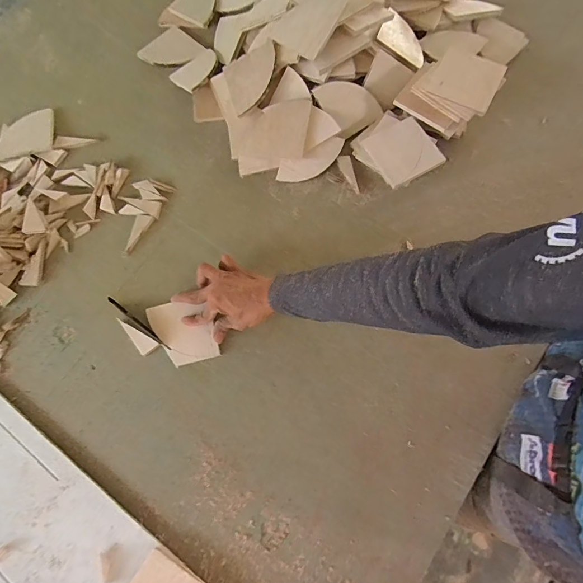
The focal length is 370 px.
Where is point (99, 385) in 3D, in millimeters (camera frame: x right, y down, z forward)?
(-289, 142, 554)

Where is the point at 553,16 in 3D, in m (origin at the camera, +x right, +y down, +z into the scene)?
(0.519, -0.545, 0.729)

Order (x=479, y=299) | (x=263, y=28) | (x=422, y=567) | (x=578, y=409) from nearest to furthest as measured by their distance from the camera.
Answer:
(x=479, y=299) < (x=578, y=409) < (x=422, y=567) < (x=263, y=28)

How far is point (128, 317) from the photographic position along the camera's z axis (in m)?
0.57

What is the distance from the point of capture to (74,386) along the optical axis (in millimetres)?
554

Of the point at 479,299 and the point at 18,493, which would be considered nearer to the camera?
the point at 479,299

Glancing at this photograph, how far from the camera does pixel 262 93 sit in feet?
2.02

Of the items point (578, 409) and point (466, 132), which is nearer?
point (578, 409)

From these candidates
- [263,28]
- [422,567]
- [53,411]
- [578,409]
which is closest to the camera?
[578,409]

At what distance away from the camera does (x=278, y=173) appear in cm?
64.1

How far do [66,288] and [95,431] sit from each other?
0.23 meters

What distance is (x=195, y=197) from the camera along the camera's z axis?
0.64 meters

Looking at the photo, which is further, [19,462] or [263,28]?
[263,28]

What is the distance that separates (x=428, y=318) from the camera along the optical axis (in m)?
0.37

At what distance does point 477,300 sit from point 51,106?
807mm

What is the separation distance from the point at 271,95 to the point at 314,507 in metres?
0.65

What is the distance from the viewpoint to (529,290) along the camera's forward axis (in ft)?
0.90

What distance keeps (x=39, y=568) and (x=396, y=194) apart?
743 mm

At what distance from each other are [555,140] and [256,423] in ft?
2.30

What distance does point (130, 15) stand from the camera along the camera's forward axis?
76.5 centimetres

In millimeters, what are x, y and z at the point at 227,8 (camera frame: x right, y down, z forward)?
(-126, -556, 722)

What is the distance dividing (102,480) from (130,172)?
0.50 m

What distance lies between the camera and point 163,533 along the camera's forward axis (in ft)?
1.62
